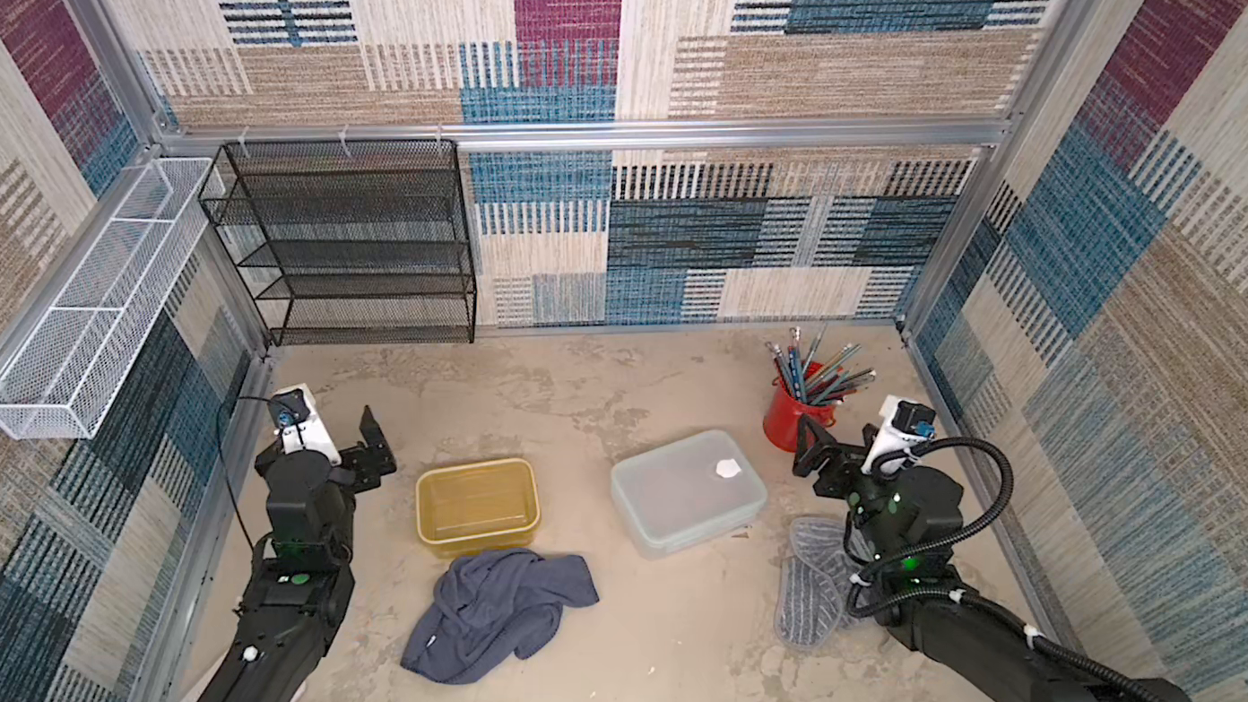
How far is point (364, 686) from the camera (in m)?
0.85
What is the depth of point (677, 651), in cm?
87.8
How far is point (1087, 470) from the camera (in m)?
0.86
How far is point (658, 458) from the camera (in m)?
0.97
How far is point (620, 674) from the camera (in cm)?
85.4
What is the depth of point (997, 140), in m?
0.97
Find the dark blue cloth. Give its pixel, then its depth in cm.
(482, 608), 86.1 cm
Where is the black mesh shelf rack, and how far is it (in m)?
(325, 240), 1.113 m
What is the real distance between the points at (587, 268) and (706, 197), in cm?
22.8
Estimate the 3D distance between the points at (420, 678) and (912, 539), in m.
0.58
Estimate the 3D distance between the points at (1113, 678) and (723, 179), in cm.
79.3
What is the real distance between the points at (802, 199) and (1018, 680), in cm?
77.6
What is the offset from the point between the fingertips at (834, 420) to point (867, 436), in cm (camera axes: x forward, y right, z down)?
0.6, 4.5, 2.0
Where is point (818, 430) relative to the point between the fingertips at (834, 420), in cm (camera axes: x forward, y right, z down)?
-6.9, -4.6, 0.9
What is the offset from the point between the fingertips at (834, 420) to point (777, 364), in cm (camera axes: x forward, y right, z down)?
12.9, -3.0, -7.7
